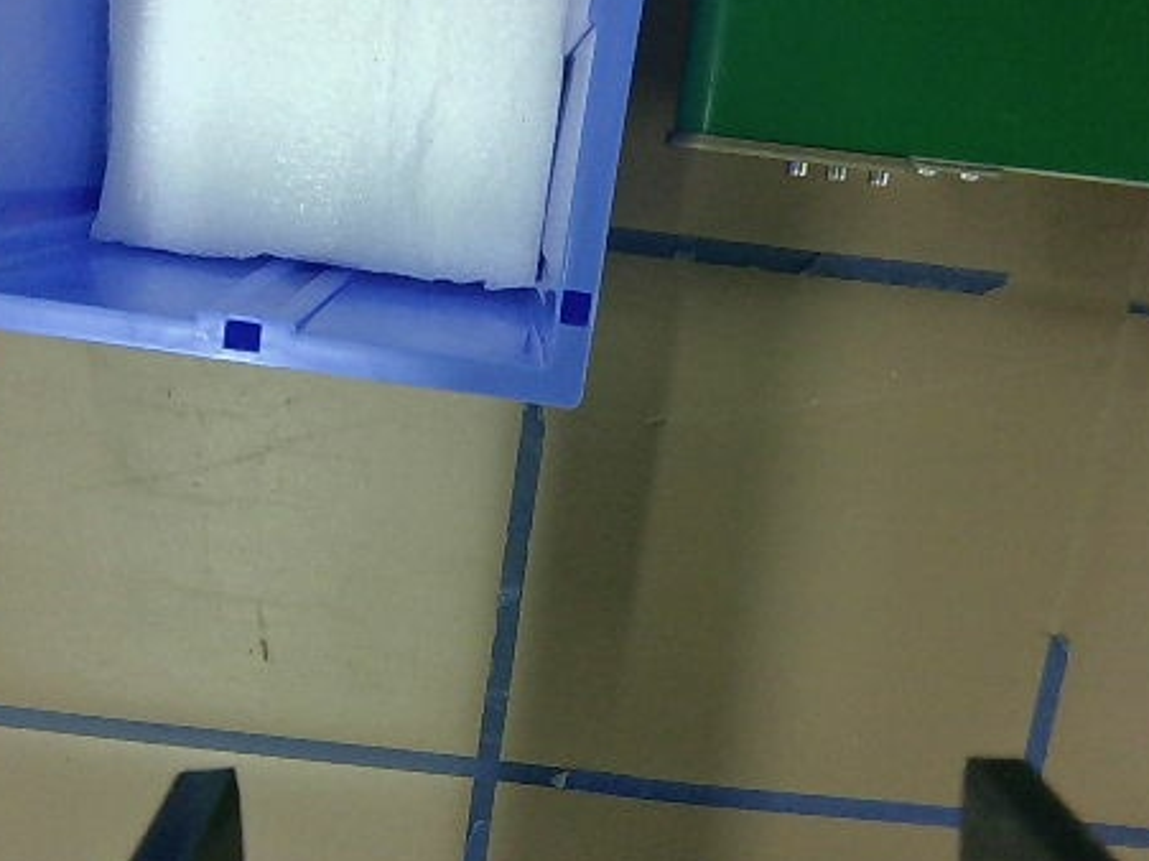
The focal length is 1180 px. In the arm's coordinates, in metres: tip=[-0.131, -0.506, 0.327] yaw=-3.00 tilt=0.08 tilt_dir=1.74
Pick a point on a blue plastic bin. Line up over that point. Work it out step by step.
Blue plastic bin: pixel (11, 24)
Going straight down, the gripper lands at: (529, 365)
Gap right in the picture ~ -0.160 m
Gap up in the picture ~ 0.126 m
Picture right, in the arm's axes = (cos(yaw), sin(yaw)) = (cos(-3.00), sin(-3.00)) = (-0.990, -0.141)
Picture up, in the arm's axes = (-sin(yaw), cos(yaw)) = (0.141, -0.990)
Move = gap right * picture right + gap up * picture up = -0.160 * (-0.990, -0.141) + 0.126 * (0.141, -0.990) = (0.176, -0.102) m
Goal = tip + move = (-0.131, -0.506) + (0.176, -0.102) = (0.045, -0.608) m
Length of the move = sqrt(0.176**2 + (-0.102)**2) = 0.203 m
Already lined up (within 0.02 m)? 0.203 >= 0.02, so no
